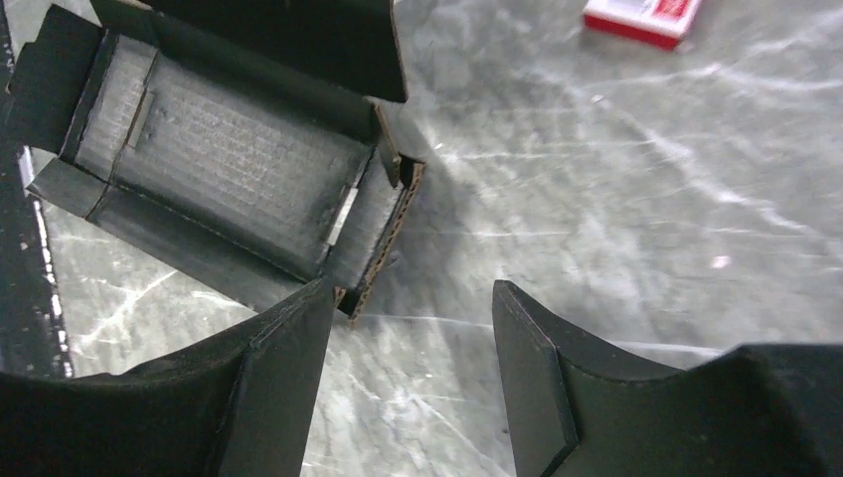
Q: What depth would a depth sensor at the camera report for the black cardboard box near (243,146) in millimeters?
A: Around 208 millimeters.
